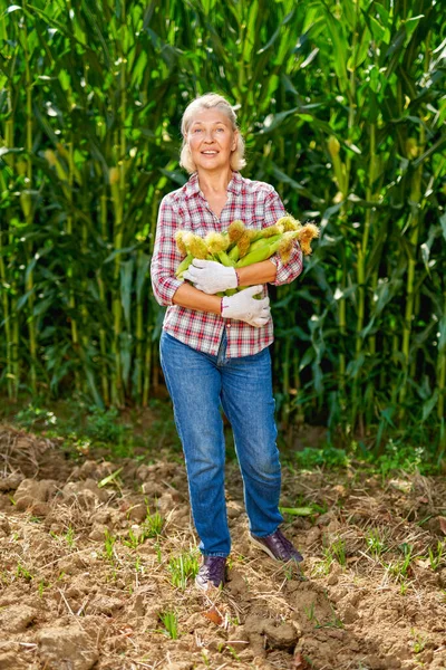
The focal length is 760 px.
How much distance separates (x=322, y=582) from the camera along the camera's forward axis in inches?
118

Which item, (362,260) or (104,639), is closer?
(104,639)

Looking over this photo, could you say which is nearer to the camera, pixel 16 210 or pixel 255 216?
pixel 255 216

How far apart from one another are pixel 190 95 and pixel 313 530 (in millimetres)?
2575

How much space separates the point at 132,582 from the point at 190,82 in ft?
9.22

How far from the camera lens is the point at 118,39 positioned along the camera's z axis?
14.5 feet

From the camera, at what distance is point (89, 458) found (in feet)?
14.4

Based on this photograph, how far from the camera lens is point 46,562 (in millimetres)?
3115

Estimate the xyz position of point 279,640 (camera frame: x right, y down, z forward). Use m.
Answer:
(0.19, 1.04, 2.62)

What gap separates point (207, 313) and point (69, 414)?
2482 mm

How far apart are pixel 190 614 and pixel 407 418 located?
2228 mm

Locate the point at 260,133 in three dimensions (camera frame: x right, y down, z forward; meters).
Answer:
(0.20, -1.10, 4.19)

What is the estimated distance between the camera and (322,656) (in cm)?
255

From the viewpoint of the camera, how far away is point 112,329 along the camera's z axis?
191 inches

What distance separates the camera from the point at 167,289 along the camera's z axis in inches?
108

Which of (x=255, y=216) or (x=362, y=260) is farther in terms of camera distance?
(x=362, y=260)

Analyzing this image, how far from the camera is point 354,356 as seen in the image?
176 inches

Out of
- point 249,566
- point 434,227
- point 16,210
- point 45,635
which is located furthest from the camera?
point 16,210

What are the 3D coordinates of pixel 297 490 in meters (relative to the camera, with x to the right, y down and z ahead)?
(0.38, 0.79, 3.90)

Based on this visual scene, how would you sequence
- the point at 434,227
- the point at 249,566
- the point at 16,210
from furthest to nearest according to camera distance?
the point at 16,210
the point at 434,227
the point at 249,566

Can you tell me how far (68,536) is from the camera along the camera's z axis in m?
3.25

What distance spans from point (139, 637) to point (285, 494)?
144 cm

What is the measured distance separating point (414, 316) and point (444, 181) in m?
0.79
